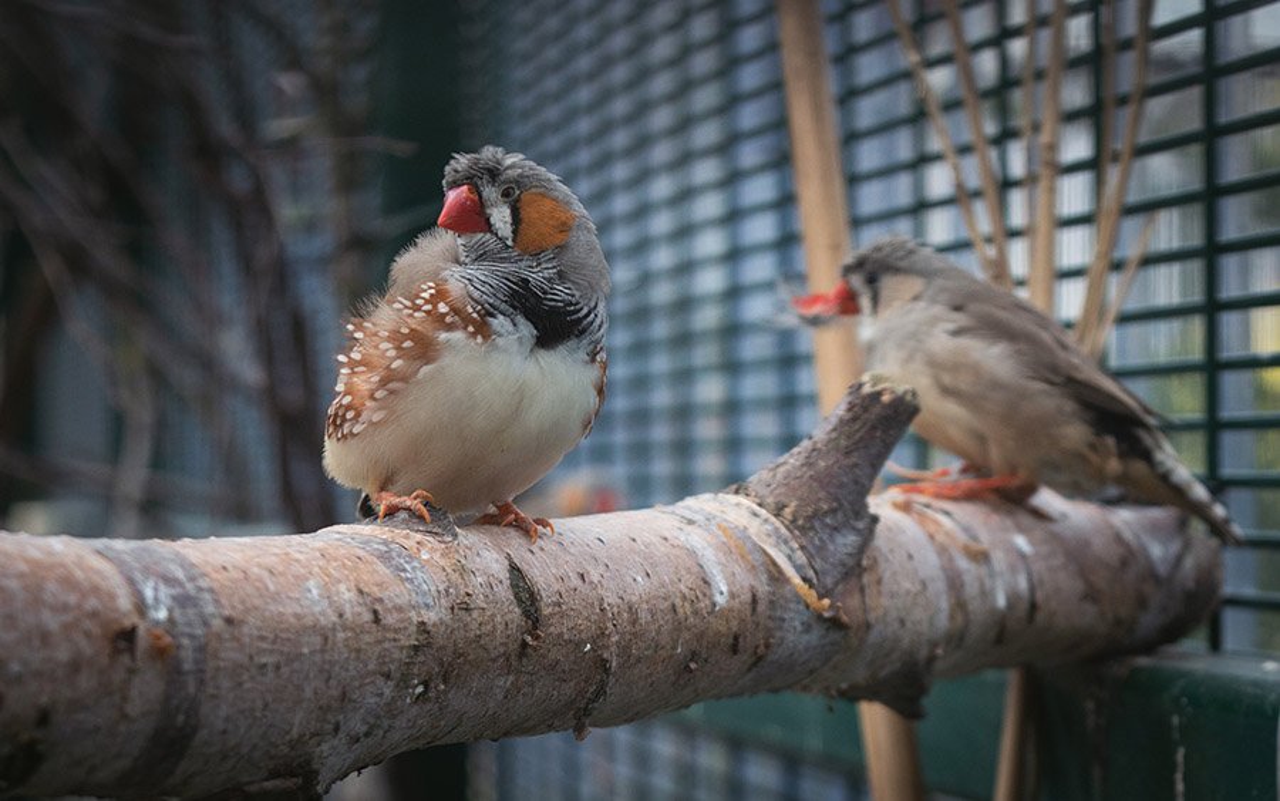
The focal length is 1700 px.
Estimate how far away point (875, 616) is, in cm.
31.2
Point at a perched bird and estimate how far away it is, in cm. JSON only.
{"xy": [1007, 387], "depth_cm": 37.0}
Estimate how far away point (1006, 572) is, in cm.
34.1
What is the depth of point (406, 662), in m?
0.251
